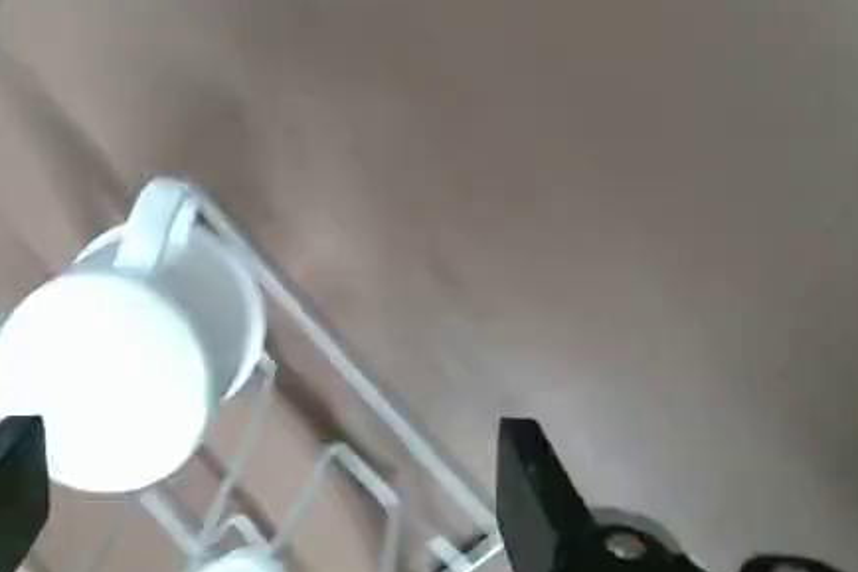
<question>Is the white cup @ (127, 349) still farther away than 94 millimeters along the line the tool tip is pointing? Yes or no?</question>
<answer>No.</answer>
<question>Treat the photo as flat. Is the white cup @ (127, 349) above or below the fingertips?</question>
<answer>In the photo, the white cup @ (127, 349) is above the fingertips.</answer>
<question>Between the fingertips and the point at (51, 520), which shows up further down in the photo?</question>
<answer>The point at (51, 520) is further down in the photo.</answer>
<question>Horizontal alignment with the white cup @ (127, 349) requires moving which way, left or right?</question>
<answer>For the white cup @ (127, 349), it's left.</answer>
